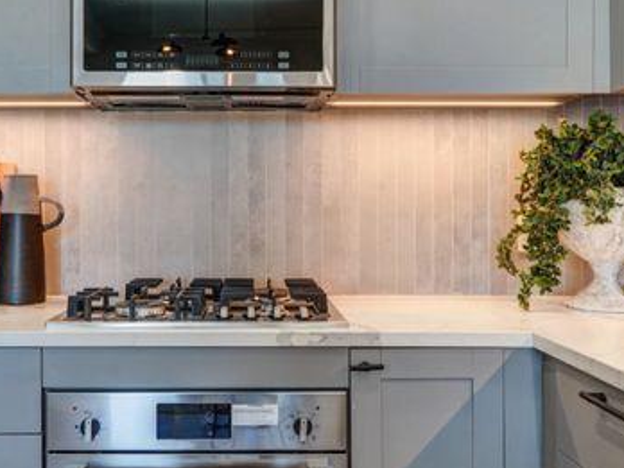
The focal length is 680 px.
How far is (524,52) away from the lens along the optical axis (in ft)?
6.07

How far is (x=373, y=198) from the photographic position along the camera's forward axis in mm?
2128

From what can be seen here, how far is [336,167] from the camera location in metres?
2.11

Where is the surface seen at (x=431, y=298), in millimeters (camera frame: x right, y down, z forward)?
(352, 191, 2117)

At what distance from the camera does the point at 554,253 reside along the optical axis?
1.87 metres

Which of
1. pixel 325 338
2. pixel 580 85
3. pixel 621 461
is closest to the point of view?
pixel 621 461

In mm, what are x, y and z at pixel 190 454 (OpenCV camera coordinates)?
(-271, 490, 1534)

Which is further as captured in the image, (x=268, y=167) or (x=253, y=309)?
(x=268, y=167)

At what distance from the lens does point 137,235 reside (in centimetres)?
206

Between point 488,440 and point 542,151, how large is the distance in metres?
0.75

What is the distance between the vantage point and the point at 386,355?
1.59 m

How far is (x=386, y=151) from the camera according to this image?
2.13m

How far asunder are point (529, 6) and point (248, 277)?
1.09m

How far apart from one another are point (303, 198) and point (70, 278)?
76 cm

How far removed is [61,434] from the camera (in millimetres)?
1506

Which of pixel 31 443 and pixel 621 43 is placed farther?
pixel 621 43

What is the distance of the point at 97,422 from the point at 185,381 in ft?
0.70

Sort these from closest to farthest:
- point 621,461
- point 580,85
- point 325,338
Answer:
point 621,461
point 325,338
point 580,85

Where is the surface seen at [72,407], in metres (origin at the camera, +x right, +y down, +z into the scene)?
(-0.53, 0.39, 1.50)

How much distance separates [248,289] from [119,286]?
1.61 feet

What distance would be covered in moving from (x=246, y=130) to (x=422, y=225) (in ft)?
2.01

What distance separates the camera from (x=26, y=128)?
6.63 ft

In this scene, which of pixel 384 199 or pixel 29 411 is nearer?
pixel 29 411
